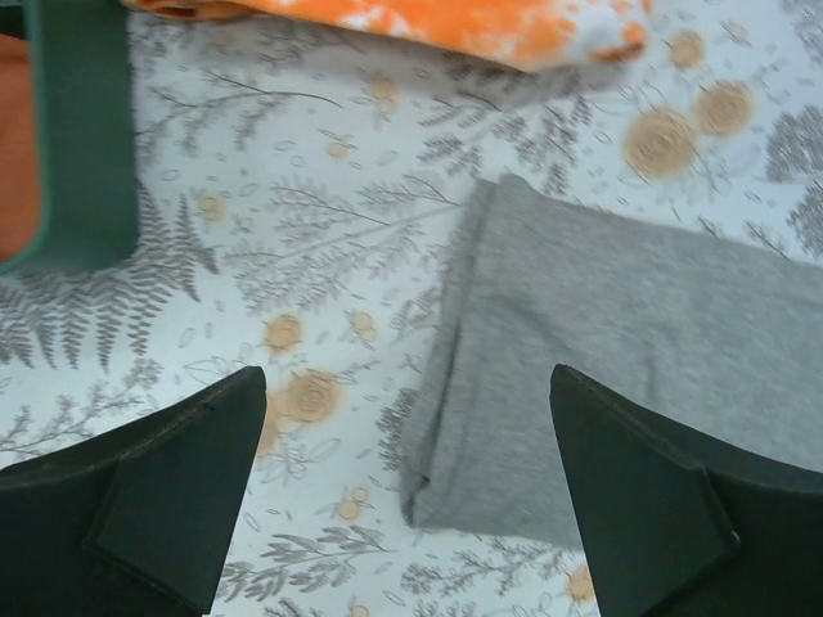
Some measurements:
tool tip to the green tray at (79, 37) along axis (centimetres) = 16.2
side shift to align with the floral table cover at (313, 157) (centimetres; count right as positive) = -5.5
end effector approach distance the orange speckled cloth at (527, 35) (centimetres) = 16.4
